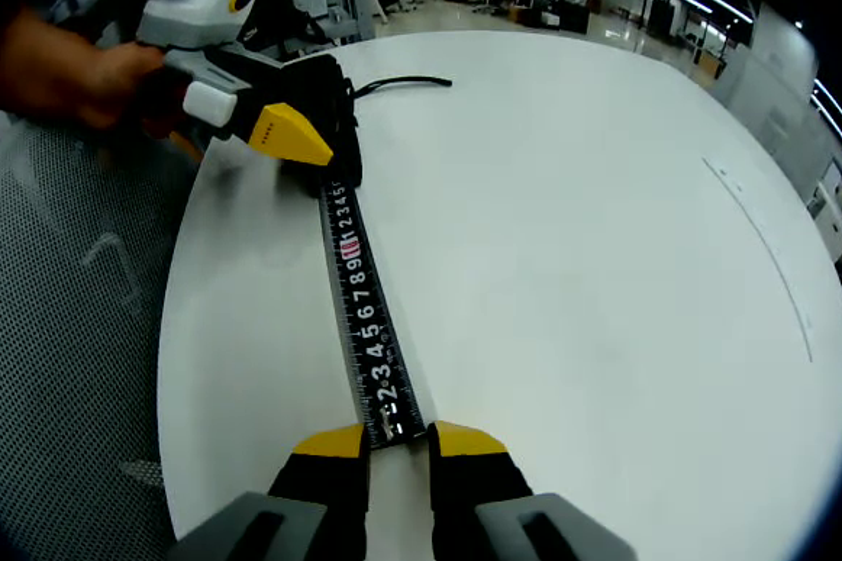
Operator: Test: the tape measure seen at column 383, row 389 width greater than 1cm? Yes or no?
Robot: Yes
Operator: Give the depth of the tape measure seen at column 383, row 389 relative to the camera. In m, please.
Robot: Around 0.121m.
